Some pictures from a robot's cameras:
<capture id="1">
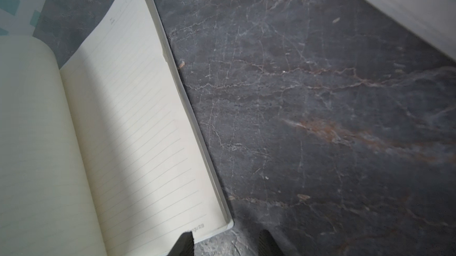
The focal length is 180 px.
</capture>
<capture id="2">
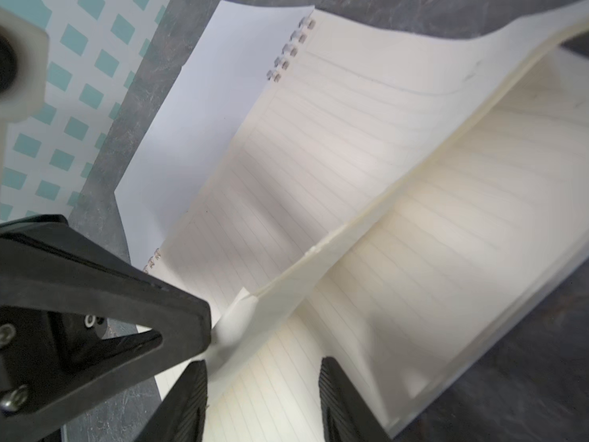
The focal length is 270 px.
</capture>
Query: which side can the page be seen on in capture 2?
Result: right
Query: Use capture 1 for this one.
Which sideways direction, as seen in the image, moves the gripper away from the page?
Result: right
